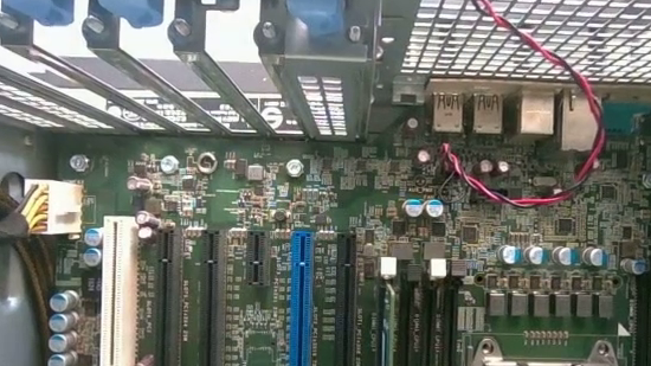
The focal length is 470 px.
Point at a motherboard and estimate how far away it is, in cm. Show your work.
Position in the image: (291, 275)
Edges: (81, 320), (637, 295)
Size in the image = sqrt((637 - 81)^2 + (320 - 295)^2) = 557 px
True size: about 26.7 cm
Distance = focal length * true size / size in the image = 470 * 26.7 / 557 = 22.5 cm
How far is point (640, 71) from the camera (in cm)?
17.7
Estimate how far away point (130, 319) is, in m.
0.213
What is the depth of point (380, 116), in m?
0.221
